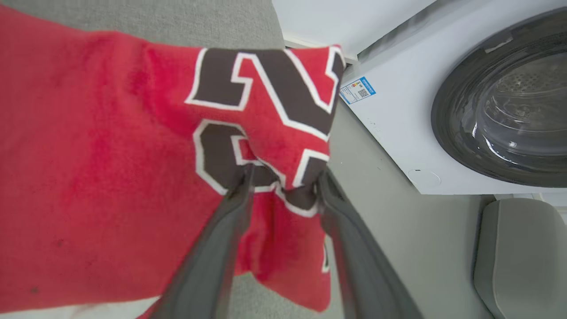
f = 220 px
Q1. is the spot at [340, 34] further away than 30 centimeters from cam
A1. Yes

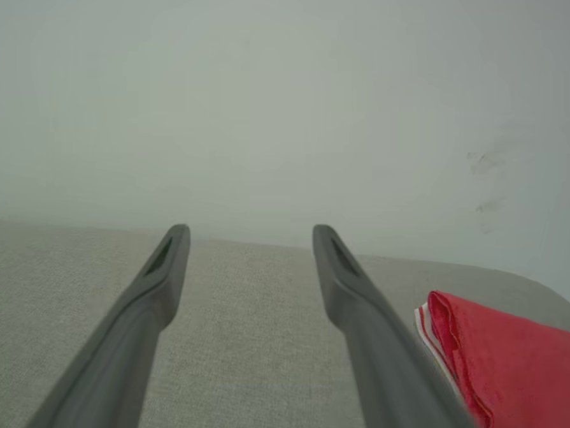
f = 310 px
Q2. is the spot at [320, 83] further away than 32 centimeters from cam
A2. Yes

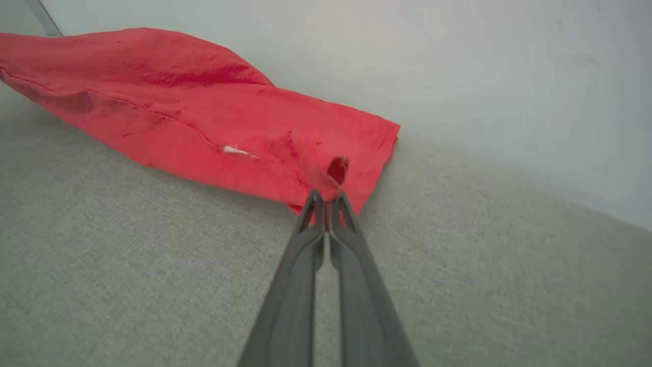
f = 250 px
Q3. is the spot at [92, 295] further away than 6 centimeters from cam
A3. Yes

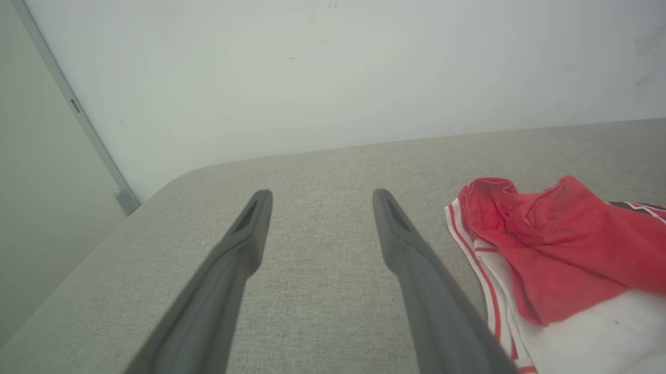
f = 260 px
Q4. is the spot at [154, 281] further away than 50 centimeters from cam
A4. No

